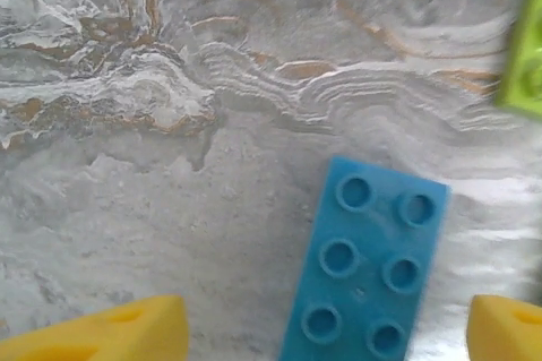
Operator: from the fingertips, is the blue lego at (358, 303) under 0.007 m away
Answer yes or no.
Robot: no
